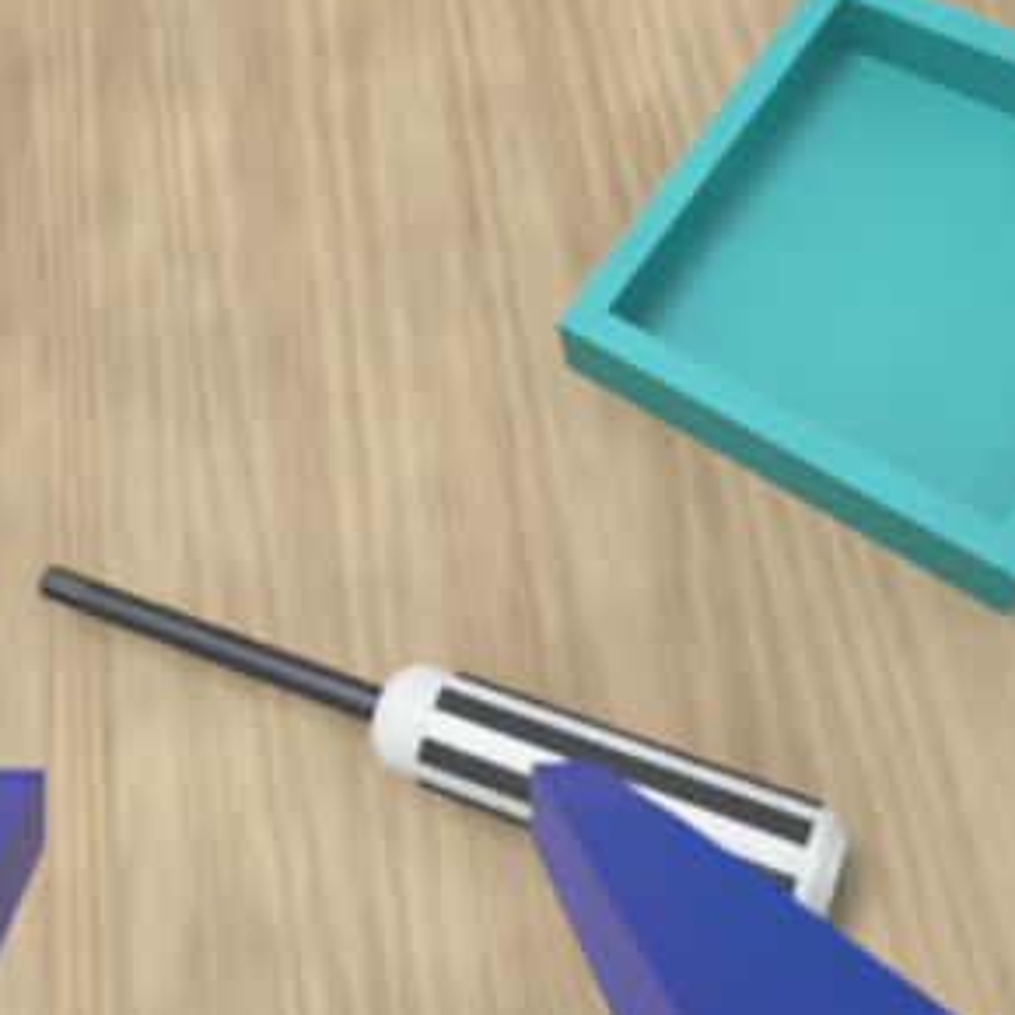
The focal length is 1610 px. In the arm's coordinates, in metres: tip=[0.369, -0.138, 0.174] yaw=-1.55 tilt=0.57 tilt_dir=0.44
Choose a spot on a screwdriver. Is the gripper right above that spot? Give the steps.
Screwdriver: at (498, 736)
Spot straight below the gripper: (478, 962)
Gap right in the picture ~ 0.009 m
Gap up in the picture ~ 0.032 m
Picture right, in the arm's axes = (cos(yaw), sin(yaw)) = (cos(-1.55), sin(-1.55)) = (0.021, -1.000)
Picture up, in the arm's axes = (-sin(yaw), cos(yaw)) = (1.000, 0.021)
Move = gap right * picture right + gap up * picture up = 0.009 * (0.021, -1.000) + 0.032 * (1.000, 0.021) = (0.032, -0.008) m
New position = tip + move = (0.369, -0.138) + (0.032, -0.008) = (0.401, -0.146) m
Length of the move = sqrt(0.032**2 + (-0.008)**2) = 0.033 m
Lined up (within 0.02 m)? 0.033 >= 0.02, so no
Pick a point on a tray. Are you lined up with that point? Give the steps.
Tray: at (922, 274)
Spot straight below the gripper: (478, 962)
Gap right in the picture ~ 0.093 m
Gap up in the picture ~ 0.117 m
Picture right, in the arm's axes = (cos(yaw), sin(yaw)) = (cos(-1.55), sin(-1.55)) = (0.021, -1.000)
Picture up, in the arm's axes = (-sin(yaw), cos(yaw)) = (1.000, 0.021)
Move = gap right * picture right + gap up * picture up = 0.093 * (0.021, -1.000) + 0.117 * (1.000, 0.021) = (0.119, -0.091) m
New position = tip + move = (0.369, -0.138) + (0.119, -0.091) = (0.488, -0.229) m
Length of the move = sqrt(0.119**2 + (-0.091)**2) = 0.150 m
Lined up (within 0.02 m)? 0.150 >= 0.02, so no
